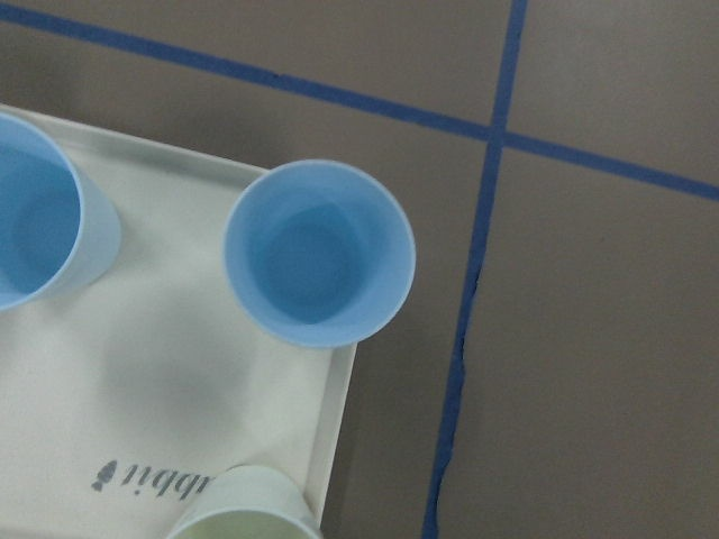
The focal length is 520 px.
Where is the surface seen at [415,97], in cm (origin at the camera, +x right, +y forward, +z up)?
(3.2, 30.6, 10.3)

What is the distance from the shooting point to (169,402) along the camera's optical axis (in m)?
0.273

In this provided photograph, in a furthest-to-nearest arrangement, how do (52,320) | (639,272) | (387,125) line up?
1. (639,272)
2. (387,125)
3. (52,320)

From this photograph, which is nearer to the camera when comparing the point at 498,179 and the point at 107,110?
the point at 107,110

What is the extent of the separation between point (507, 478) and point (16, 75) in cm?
34.8

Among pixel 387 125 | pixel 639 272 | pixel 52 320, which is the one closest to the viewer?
pixel 52 320

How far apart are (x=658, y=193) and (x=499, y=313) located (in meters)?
0.131

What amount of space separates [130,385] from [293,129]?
0.163 m

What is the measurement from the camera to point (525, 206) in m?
0.313

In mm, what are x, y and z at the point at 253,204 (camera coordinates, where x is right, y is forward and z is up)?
(-44, 217, 28)

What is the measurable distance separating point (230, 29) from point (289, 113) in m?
0.057

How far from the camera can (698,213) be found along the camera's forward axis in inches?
13.05

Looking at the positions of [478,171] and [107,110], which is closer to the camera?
[107,110]

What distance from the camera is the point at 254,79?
0.957ft

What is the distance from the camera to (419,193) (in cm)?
30.3

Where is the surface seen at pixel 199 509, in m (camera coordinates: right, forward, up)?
(-0.064, 0.207, -0.094)

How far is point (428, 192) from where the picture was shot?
0.304 m

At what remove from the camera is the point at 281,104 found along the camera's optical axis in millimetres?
293

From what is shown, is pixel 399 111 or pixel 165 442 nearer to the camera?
pixel 165 442

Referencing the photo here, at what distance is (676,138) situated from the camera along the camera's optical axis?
0.332m

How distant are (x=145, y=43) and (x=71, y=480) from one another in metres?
0.233

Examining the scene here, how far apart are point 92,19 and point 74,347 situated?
175 millimetres

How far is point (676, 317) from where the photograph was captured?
1.066 feet
